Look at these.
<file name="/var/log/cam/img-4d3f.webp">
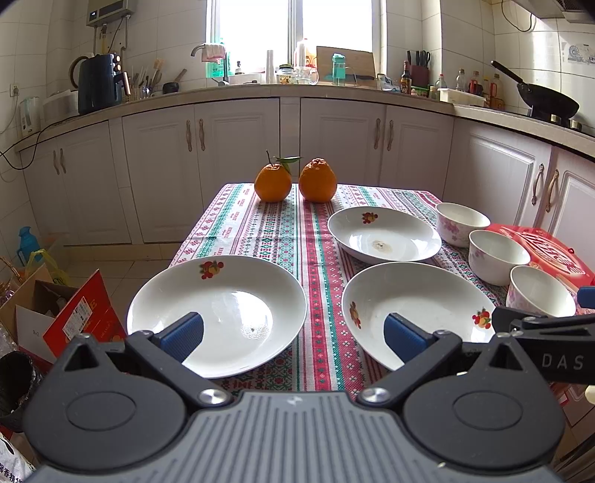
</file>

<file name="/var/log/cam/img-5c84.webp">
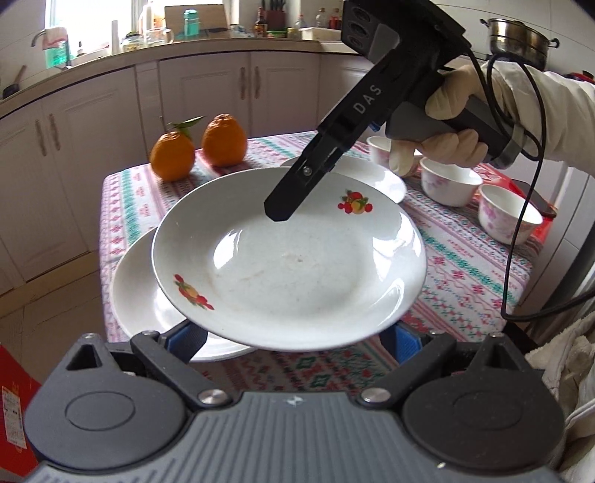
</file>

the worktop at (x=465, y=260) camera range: 282 mm
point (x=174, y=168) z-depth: 393 mm
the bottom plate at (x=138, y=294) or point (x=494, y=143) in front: Point (x=494, y=143)
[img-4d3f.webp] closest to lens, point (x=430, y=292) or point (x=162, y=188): Point (x=430, y=292)
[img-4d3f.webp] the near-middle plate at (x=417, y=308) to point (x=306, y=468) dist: 289 mm
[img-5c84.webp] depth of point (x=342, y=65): 1011 mm
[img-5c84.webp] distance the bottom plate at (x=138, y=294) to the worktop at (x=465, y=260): 342 mm
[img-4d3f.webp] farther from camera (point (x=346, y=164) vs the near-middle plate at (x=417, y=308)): Point (x=346, y=164)
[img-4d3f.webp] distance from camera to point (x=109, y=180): 1132 mm
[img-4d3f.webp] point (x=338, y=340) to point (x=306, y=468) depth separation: 223 mm
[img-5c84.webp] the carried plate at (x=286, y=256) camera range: 187 mm
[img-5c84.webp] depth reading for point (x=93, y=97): 653 mm
